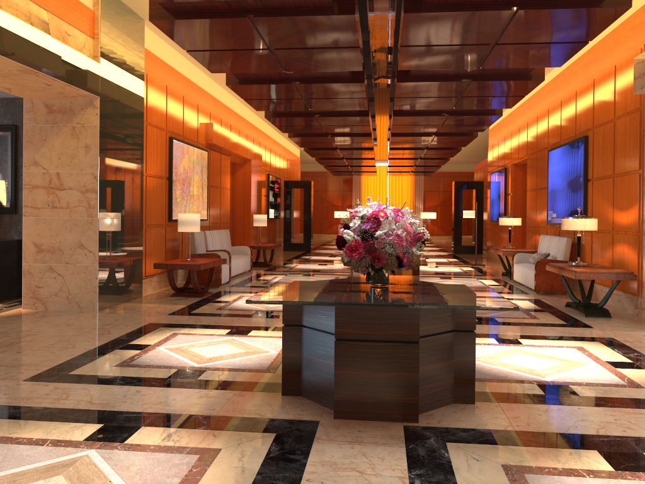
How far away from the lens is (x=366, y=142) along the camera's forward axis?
15.4m

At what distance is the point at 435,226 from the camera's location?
30.6m

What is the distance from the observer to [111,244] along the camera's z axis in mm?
7467

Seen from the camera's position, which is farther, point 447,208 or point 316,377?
point 447,208

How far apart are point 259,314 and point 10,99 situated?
16.7 feet

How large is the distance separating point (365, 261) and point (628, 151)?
5339mm

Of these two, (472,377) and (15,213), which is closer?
(472,377)

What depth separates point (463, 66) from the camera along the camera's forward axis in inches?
295

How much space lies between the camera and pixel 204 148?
37.6 ft

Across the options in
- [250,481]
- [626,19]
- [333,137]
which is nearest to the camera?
[250,481]

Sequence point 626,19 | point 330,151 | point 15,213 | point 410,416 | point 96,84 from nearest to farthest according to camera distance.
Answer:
1. point 410,416
2. point 96,84
3. point 626,19
4. point 15,213
5. point 330,151

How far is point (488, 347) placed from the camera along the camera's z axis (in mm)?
5395

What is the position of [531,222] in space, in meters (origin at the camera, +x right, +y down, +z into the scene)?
(4.59, 0.07, 12.28)

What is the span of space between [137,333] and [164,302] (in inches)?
82.1

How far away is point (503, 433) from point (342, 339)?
1.08 metres

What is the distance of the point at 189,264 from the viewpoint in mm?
8106

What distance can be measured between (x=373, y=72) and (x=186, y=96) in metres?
3.71

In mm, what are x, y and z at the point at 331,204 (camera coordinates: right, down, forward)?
(476, -848, 31219)

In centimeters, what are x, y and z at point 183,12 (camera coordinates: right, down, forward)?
(-145, -215, 581)

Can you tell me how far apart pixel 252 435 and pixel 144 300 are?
5.35m

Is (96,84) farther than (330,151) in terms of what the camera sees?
No

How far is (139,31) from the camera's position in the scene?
824 centimetres

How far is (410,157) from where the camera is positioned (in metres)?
19.8
